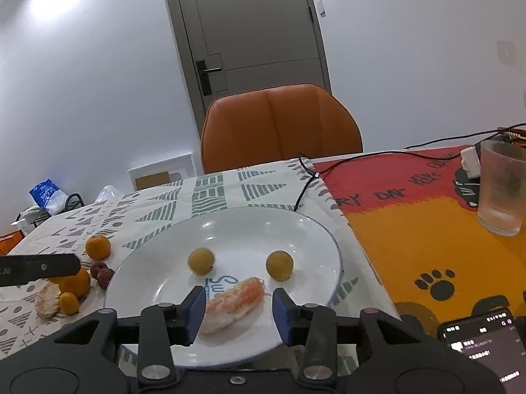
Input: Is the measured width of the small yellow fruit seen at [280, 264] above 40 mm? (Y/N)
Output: N
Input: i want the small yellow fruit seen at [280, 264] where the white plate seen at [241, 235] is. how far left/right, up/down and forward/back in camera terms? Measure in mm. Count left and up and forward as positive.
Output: [33, 23, 68]
